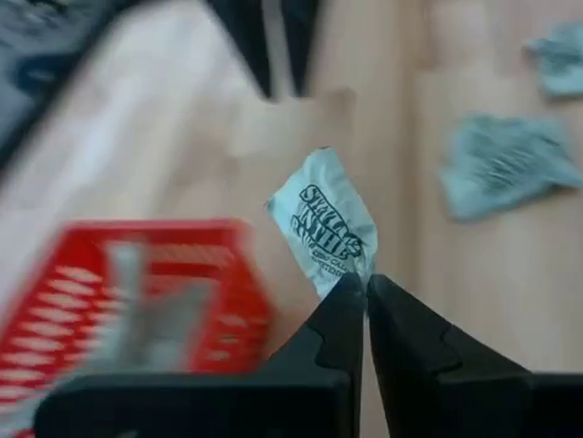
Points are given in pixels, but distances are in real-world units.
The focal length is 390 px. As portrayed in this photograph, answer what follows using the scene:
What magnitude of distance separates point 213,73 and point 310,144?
0.512 feet

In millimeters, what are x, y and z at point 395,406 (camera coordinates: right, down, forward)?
(21, 38, 77)

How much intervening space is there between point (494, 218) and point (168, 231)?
0.469 ft

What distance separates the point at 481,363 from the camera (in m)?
0.058

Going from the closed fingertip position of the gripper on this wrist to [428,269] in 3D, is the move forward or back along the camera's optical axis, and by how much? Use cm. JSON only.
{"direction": "forward", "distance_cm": 6.1}

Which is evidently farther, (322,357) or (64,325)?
(64,325)

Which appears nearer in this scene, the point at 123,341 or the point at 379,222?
the point at 123,341

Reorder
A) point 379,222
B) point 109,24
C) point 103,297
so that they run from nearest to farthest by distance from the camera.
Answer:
1. point 379,222
2. point 103,297
3. point 109,24

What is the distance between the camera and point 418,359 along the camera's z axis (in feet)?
0.203

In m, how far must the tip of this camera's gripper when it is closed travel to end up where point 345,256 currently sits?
0.013

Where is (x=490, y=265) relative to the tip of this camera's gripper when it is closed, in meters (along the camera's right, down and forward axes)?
(0.062, 0.000, 0.050)

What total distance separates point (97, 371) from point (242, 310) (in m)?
0.061

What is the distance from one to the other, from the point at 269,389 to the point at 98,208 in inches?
12.11

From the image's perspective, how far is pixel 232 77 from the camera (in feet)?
1.111

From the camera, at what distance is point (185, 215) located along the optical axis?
261mm

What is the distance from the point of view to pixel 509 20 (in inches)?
9.28

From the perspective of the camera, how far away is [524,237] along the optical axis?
15.8 cm

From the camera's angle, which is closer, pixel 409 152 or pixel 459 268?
pixel 459 268

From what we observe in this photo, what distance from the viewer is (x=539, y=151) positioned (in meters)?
0.165

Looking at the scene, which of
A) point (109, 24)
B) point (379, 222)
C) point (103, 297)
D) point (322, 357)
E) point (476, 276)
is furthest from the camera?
point (109, 24)

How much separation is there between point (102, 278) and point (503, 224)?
200 millimetres

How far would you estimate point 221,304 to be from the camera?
0.462ft

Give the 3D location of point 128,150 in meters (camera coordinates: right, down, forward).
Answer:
(-0.134, -0.057, 0.340)

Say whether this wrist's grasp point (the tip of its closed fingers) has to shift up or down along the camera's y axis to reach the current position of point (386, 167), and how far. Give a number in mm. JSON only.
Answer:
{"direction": "up", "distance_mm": 48}

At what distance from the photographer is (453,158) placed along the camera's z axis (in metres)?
0.191

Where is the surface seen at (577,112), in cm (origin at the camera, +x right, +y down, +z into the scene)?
(14.0, -5.2, 17.9)

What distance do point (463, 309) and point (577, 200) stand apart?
6.9cm
